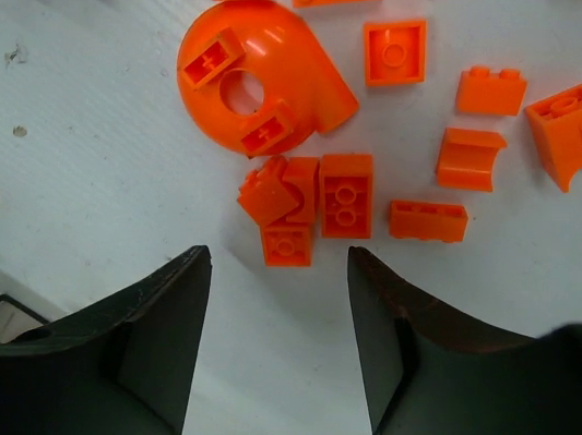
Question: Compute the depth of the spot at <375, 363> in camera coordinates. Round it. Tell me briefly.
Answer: Roughly 4 inches from the viewpoint.

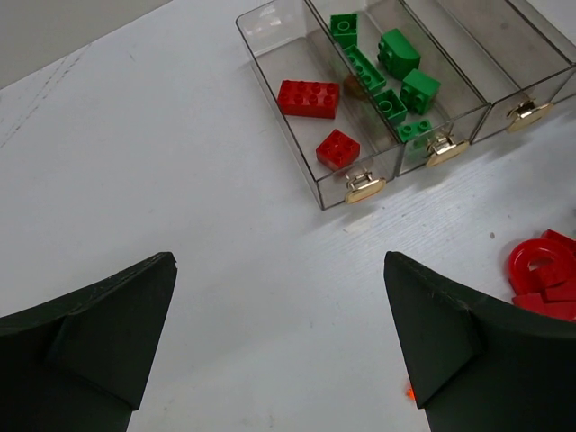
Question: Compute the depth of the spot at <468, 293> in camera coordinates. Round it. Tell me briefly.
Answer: Roughly 4 inches from the viewpoint.

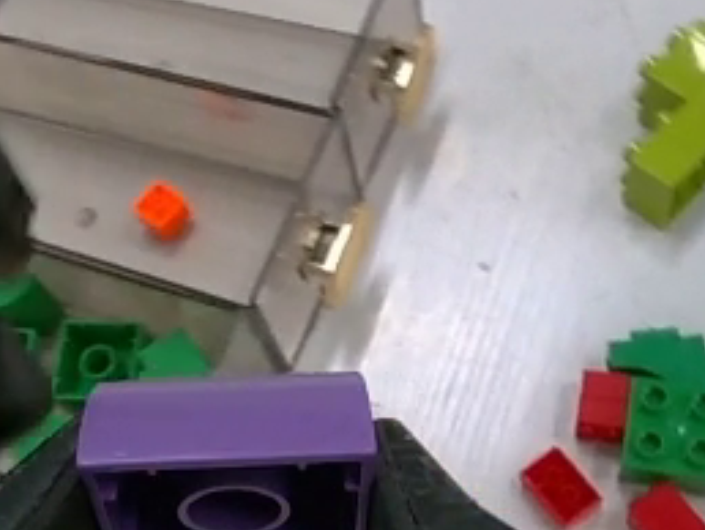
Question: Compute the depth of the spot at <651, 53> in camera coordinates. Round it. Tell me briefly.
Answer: Roughly 17 inches from the viewpoint.

